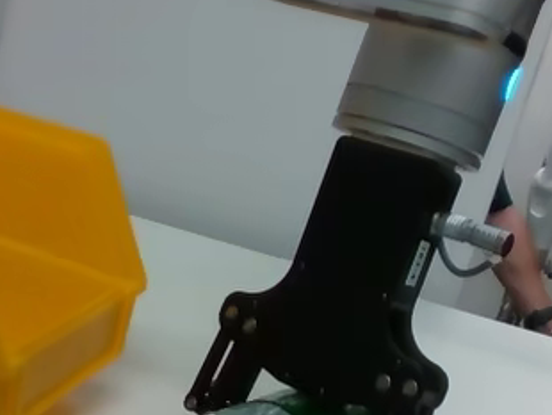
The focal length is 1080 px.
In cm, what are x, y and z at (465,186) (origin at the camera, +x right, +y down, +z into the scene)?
(13.8, -1.5, 82.2)

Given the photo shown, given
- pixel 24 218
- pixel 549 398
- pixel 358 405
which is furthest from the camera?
pixel 549 398

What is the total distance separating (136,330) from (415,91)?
28.5cm

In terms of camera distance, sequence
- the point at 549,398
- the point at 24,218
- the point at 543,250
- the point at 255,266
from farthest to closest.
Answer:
1. the point at 543,250
2. the point at 255,266
3. the point at 549,398
4. the point at 24,218

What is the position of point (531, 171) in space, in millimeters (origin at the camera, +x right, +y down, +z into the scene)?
(568, -76, 2541)

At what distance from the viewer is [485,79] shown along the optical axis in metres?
0.38

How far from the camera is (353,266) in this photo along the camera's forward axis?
0.39 m

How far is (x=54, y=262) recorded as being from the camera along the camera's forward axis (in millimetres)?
500

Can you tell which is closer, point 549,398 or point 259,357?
point 259,357

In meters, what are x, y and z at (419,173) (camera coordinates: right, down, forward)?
(0.049, -0.011, 0.382)

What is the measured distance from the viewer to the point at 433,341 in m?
0.72

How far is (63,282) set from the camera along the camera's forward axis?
49.9cm

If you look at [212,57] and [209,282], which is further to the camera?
[212,57]

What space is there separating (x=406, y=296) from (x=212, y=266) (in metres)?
0.38

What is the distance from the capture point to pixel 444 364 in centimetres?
68.7

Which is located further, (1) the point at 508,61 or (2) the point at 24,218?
(2) the point at 24,218

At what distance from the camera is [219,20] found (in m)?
0.83

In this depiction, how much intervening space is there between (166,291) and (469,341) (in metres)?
0.21

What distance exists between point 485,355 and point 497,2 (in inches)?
16.21

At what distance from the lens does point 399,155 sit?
1.259 feet

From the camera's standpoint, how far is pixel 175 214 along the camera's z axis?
863mm

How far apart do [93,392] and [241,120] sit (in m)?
0.36
